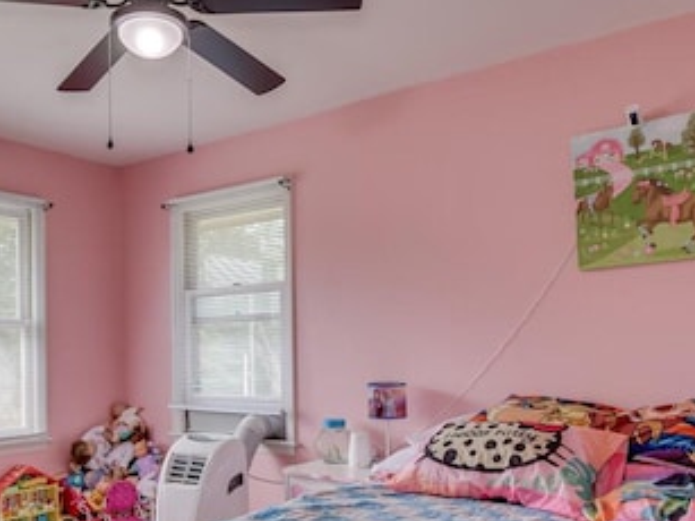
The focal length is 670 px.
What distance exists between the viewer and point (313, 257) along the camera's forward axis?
377 centimetres

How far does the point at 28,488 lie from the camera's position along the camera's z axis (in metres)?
3.69

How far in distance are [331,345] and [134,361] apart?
1631 mm

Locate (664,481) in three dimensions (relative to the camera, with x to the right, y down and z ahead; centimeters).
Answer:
(106, 75, 225)

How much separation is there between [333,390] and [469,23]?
191cm

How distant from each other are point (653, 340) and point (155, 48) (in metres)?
2.21

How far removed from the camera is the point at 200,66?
3.15 metres

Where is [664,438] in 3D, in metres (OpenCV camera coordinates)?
(1.13, 0.65, 2.41)

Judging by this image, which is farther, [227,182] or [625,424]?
[227,182]

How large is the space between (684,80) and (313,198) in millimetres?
1850

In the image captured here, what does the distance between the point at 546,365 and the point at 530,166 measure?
0.91 meters

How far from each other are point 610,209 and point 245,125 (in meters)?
2.10

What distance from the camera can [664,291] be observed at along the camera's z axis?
281 centimetres

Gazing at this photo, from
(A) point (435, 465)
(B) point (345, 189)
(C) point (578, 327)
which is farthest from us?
(B) point (345, 189)

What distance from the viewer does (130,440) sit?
4.20m

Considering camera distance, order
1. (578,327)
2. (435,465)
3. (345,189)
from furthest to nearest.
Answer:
(345,189) > (578,327) > (435,465)

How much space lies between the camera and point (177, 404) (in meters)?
4.18

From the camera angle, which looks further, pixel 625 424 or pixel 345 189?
pixel 345 189

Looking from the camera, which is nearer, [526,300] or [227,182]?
[526,300]

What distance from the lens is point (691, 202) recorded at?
2782 mm

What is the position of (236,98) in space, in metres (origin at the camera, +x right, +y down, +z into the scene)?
(-0.59, -0.83, 3.56)

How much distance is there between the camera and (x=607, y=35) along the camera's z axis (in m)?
3.04

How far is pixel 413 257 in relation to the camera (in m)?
3.43
